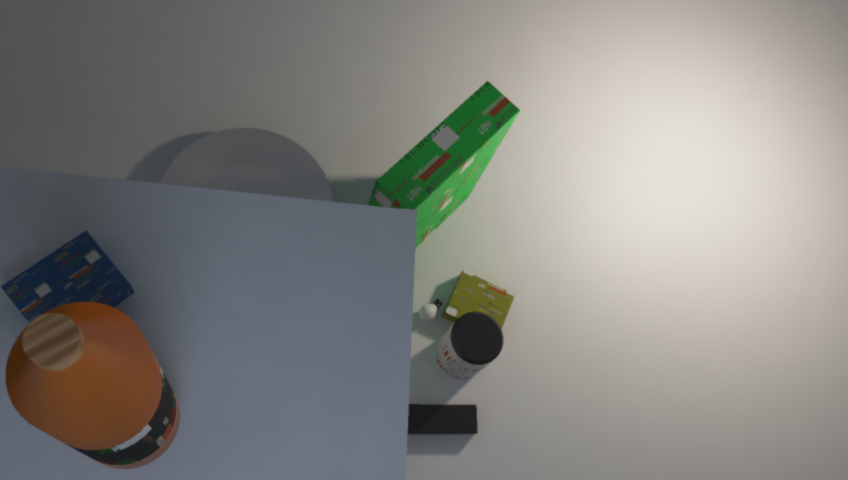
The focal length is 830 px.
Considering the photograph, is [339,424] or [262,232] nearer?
[339,424]

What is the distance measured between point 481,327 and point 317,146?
0.398m

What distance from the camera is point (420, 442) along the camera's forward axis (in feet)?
3.851

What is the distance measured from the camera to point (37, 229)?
797 millimetres

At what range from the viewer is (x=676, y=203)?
4.551 feet

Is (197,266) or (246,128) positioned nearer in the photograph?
(197,266)

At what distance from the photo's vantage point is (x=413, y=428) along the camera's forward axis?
1.159 meters

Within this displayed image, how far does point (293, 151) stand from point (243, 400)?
57.2 centimetres

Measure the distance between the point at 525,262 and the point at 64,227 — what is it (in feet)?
2.328

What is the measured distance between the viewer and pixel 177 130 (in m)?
1.268

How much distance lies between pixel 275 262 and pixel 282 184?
0.454 meters

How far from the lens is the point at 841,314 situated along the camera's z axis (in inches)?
54.03

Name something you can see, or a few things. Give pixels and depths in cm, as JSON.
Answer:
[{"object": "box", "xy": [447, 161], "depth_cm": 101.0}]

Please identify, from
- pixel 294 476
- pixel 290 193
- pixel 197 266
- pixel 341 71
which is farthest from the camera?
pixel 341 71

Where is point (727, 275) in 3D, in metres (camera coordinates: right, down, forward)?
(0.494, 0.058, 1.358)

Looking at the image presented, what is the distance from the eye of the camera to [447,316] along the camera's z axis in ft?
4.034

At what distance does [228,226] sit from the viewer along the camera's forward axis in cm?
83.3

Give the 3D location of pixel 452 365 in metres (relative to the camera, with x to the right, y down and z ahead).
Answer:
(0.040, 0.175, 1.163)
